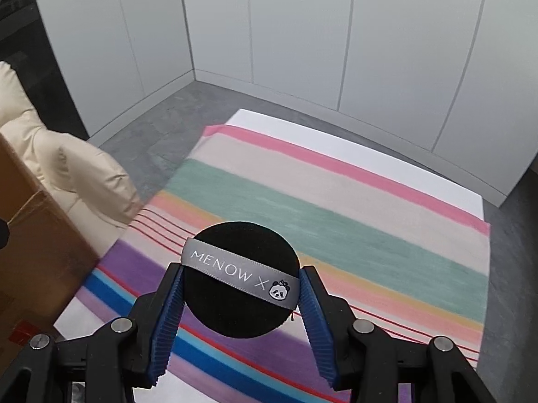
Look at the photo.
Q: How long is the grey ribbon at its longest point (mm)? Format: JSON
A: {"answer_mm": 51}
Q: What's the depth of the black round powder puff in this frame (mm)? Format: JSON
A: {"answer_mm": 109}
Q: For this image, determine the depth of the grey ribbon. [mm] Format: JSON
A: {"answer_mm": 107}
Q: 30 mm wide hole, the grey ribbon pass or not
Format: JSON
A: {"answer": true}
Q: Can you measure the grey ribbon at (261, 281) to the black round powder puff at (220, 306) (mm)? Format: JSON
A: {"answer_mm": 20}
